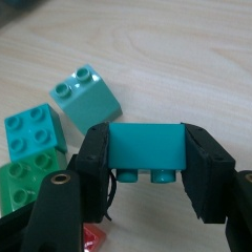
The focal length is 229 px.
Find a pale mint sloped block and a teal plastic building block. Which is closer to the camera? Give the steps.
Pale mint sloped block: pixel (85, 98), depth ≈ 14.1 cm
Teal plastic building block: pixel (145, 146), depth ≈ 9.0 cm
Depths: 9.0 < 14.1
Answer: teal plastic building block
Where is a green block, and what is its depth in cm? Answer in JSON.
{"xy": [23, 184], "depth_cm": 13.4}
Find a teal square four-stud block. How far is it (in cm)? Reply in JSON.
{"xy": [34, 130], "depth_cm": 14.6}
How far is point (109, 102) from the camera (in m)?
0.15
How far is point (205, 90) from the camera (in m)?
0.16
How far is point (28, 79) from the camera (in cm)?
18.5
